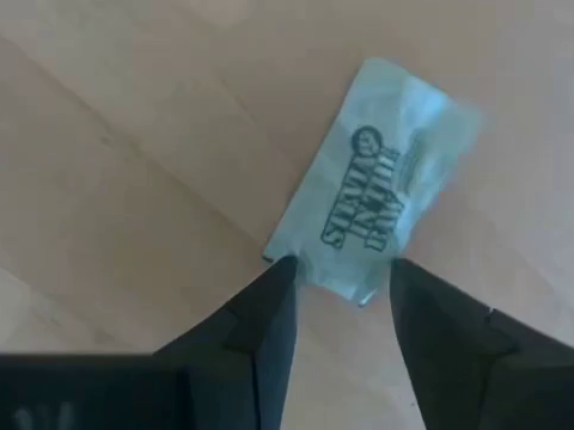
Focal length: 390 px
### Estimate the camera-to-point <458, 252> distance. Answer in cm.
11.1

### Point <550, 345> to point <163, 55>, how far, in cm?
9.8

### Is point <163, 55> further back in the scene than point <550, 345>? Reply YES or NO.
YES

